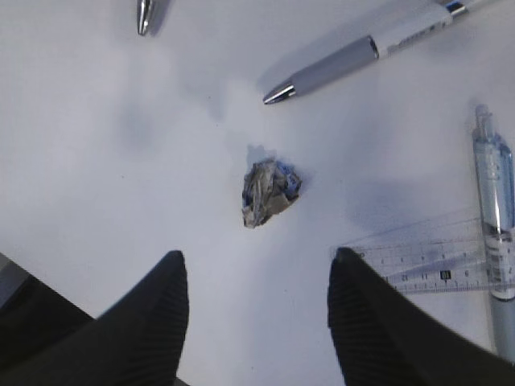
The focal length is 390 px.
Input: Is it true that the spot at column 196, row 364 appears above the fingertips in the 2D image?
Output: no
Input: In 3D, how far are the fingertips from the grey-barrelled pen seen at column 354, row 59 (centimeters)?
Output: 10.8 cm
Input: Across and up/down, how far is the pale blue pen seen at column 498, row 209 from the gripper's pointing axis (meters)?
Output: 0.119 m right; 0.021 m down
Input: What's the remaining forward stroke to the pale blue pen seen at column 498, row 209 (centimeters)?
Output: 6.6 cm
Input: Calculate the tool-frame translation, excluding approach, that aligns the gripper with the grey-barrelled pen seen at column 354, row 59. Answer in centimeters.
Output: 4.7 cm right; 4.8 cm up
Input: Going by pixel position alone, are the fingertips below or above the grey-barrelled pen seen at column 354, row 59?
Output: below
